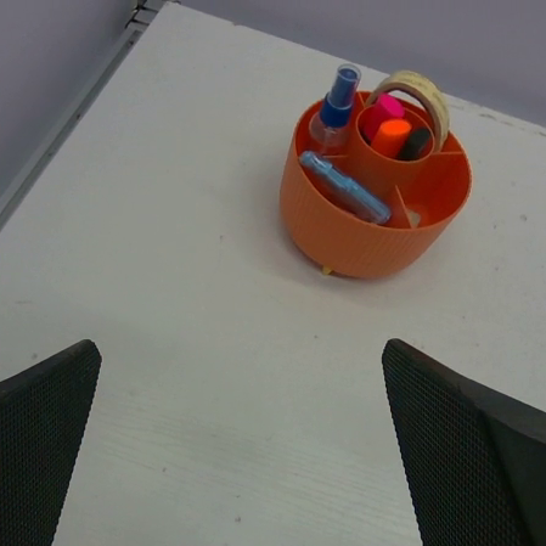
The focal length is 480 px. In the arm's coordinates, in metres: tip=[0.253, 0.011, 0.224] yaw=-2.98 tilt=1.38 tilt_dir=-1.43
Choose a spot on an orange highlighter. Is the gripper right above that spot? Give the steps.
Orange highlighter: at (393, 133)
Spot straight below the gripper: (207, 486)
Offset right in the picture ≈ 0.113 m
Offset up in the picture ≈ 0.215 m
Picture right, in the arm's axes = (cos(yaw), sin(yaw)) = (cos(-2.98), sin(-2.98)) = (-0.987, -0.161)
Picture up, in the arm's axes = (-sin(yaw), cos(yaw)) = (0.161, -0.987)
Move = offset right × picture right + offset up × picture up = 0.113 × (-0.987, -0.161) + 0.215 × (0.161, -0.987) = (-0.077, -0.230) m
Goal = tip + move = (0.253, 0.011) + (-0.077, -0.230) = (0.176, -0.219) m
Distance to move = √((-0.077)² + (-0.230)²) = 0.243 m
Lined up (within 0.02 m)? 0.243 ≥ 0.02, so no
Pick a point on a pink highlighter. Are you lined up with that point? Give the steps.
Pink highlighter: at (388, 108)
Spot straight below the gripper: (207, 486)
Offset right in the picture ≈ 0.113 m
Offset up in the picture ≈ 0.239 m
Picture right, in the arm's axes = (cos(yaw), sin(yaw)) = (cos(-2.98), sin(-2.98)) = (-0.987, -0.161)
Picture up, in the arm's axes = (-sin(yaw), cos(yaw)) = (0.161, -0.987)
Move = offset right × picture right + offset up × picture up = 0.113 × (-0.987, -0.161) + 0.239 × (0.161, -0.987) = (-0.073, -0.254) m
Goal = tip + move = (0.253, 0.011) + (-0.073, -0.254) = (0.180, -0.243) m
Distance to move = √((-0.073)² + (-0.254)²) = 0.264 m
Lined up (within 0.02 m)? 0.264 ≥ 0.02, so no
